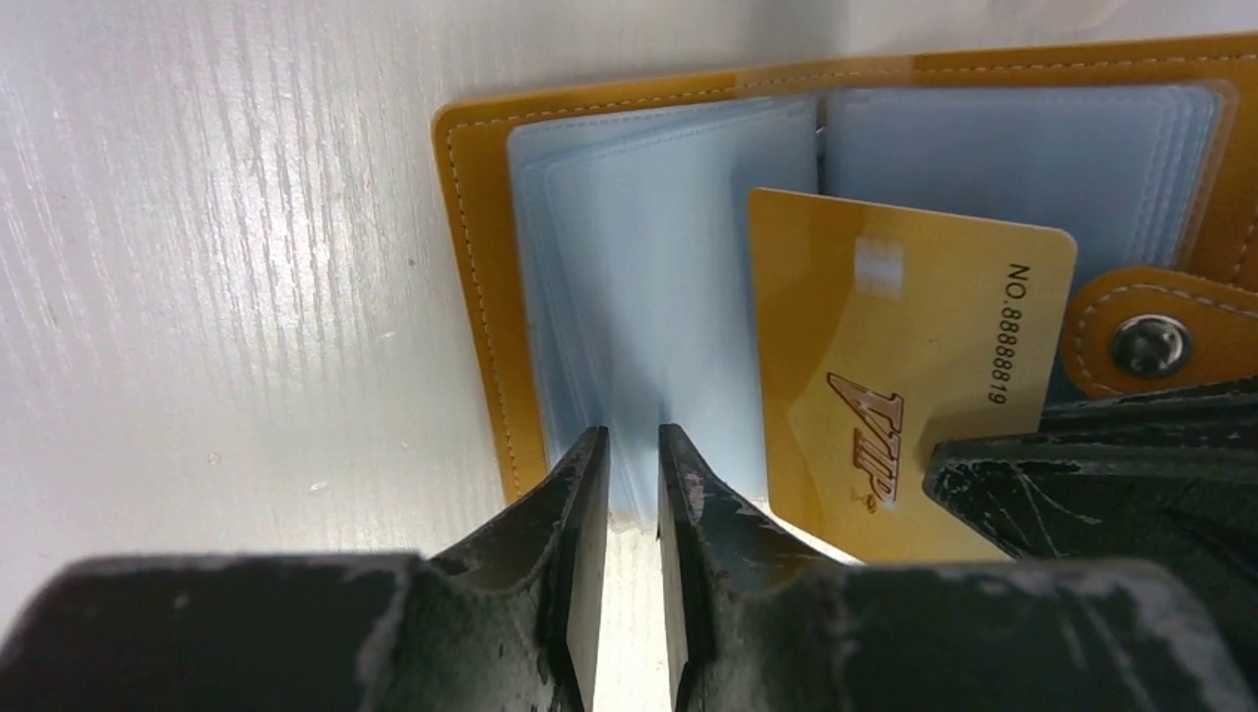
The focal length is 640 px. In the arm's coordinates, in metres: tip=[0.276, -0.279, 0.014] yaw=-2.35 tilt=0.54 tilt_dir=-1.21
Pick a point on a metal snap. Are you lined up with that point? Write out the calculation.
Metal snap: pixel (1150, 344)
Going straight down, the gripper lands at: (630, 438)
Error right in the picture ≈ 0.067 m
Error up in the picture ≈ 0.039 m
Picture right, in the arm's axes = (cos(yaw), sin(yaw)) = (cos(-2.35), sin(-2.35)) = (-0.703, -0.711)
Picture up, in the arm's axes = (-sin(yaw), cos(yaw)) = (0.711, -0.703)
Move = error right * picture right + error up * picture up = 0.067 * (-0.703, -0.711) + 0.039 * (0.711, -0.703) = (-0.019, -0.075) m
Target = tip + move = (0.276, -0.279) + (-0.019, -0.075) = (0.257, -0.354) m
Distance to move = sqrt((-0.019)^2 + (-0.075)^2) = 0.077 m
Lined up (within 0.02 m)? 0.077 >= 0.02, so no
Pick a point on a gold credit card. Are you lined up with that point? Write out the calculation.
Gold credit card: pixel (910, 297)
Going straight down, the gripper lands at: (630, 438)
Error right in the picture ≈ 0.038 m
Error up in the picture ≈ 0.042 m
Picture right, in the arm's axes = (cos(yaw), sin(yaw)) = (cos(-2.35), sin(-2.35)) = (-0.703, -0.711)
Picture up, in the arm's axes = (-sin(yaw), cos(yaw)) = (0.711, -0.703)
Move = error right * picture right + error up * picture up = 0.038 * (-0.703, -0.711) + 0.042 * (0.711, -0.703) = (0.003, -0.057) m
Target = tip + move = (0.276, -0.279) + (0.003, -0.057) = (0.279, -0.336) m
Distance to move = sqrt(0.003^2 + (-0.057)^2) = 0.057 m
Lined up (within 0.02 m)? 0.057 >= 0.02, so no
